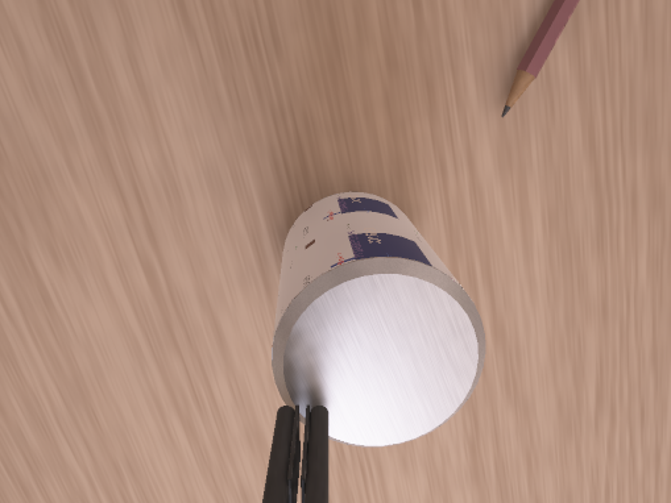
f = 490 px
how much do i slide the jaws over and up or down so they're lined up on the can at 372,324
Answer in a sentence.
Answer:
For the TCP to aim directly at the can at 372,324, the required in-plane correction is 2cm to the right and 4cm up.
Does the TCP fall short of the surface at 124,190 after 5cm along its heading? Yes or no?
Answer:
yes
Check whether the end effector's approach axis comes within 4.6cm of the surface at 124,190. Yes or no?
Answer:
no
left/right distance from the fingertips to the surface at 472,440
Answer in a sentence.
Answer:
Taken left-right from the claw, the surface at 472,440 is located 10cm to the right.
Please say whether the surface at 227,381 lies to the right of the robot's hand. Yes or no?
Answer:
no
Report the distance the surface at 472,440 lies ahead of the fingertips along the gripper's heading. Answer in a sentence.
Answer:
The gripper's remaining advance to be level with the surface at 472,440 is 12cm.
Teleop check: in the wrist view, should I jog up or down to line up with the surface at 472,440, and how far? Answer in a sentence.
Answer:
On the wrist cam picture, the surface at 472,440 is away from where the fingers aim, vertically, by 10cm down.
